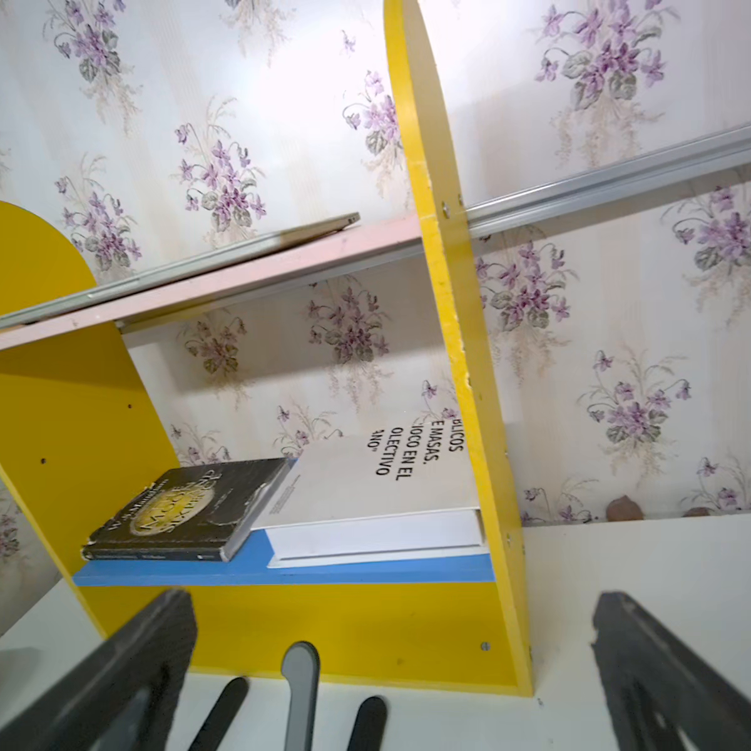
How far must I push the gripper forward so the fingertips line up with the white booklet? A rough figure will do. Roughly 10 inches
